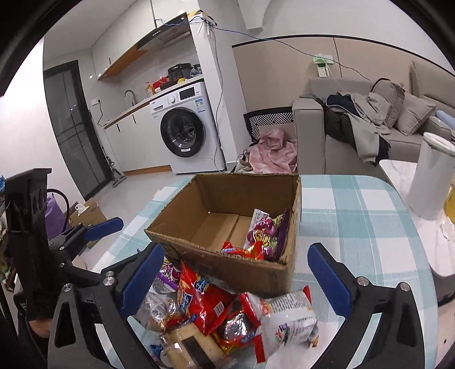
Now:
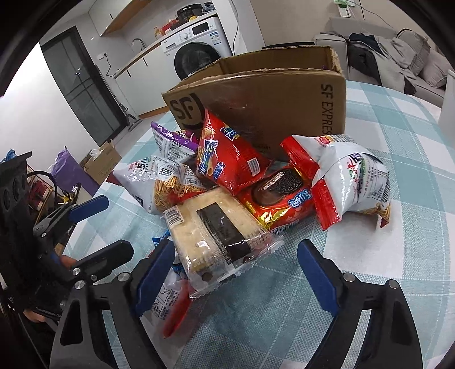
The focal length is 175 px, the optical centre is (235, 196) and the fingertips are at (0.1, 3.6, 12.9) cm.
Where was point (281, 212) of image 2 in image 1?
[235, 344]
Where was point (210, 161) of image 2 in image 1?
[187, 308]
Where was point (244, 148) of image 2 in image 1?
[212, 295]
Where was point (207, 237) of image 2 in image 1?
[189, 359]
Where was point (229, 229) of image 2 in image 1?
[202, 354]
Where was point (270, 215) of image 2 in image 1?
[228, 346]
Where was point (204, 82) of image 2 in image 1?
[178, 242]
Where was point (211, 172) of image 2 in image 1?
[189, 316]
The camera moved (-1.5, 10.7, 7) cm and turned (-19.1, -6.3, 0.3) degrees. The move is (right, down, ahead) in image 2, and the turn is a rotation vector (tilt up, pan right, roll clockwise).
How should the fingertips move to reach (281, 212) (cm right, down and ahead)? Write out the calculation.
In image 1: (235, 344)
Lens distortion: too large to triangulate
Depth by eye: about 13.1 cm
Right of the camera: about 3.6 cm
Down from the camera: about 1.2 cm
Offset = (right, down, depth) - fingertips = (3.6, 1.2, 13.1) - (0.1, 3.6, 12.9) = (3.5, -2.4, 0.2) cm
Between the fingers? no
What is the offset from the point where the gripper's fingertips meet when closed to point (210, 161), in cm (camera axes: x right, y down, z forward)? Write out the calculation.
In image 1: (187, 308)
Lens distortion: too large to triangulate
Depth by eye: about 15.7 cm
Right of the camera = (x - centre x) * depth / focal length = (210 - 235) * 15.7 / 175 = -2.2 cm
Down from the camera = (y - centre y) * depth / focal length = (161 - 196) * 15.7 / 175 = -3.1 cm
Offset = (right, down, depth) - fingertips = (-2.2, -3.1, 15.7) - (0.1, 3.6, 12.9) = (-2.3, -6.7, 2.8) cm
Between the fingers? no
